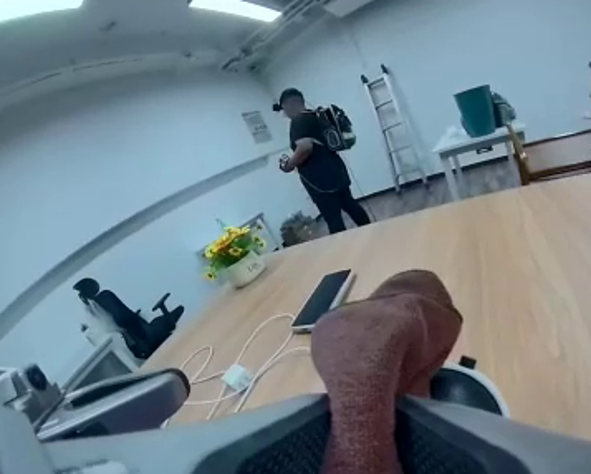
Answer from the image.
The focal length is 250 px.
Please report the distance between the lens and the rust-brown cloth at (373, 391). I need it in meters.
0.07 meters
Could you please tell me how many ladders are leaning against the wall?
One ladder
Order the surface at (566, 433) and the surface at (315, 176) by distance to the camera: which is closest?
the surface at (566, 433)
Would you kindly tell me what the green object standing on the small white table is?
A bucket
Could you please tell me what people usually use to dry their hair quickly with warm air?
A hair dryer
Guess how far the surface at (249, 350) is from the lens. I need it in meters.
0.44 meters
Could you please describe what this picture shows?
A gripper holds a reddish-brown piece of fabric over a wooden table with a phone, a white cable and yellow flowers, while a person in dark clothes stands in the room behind.
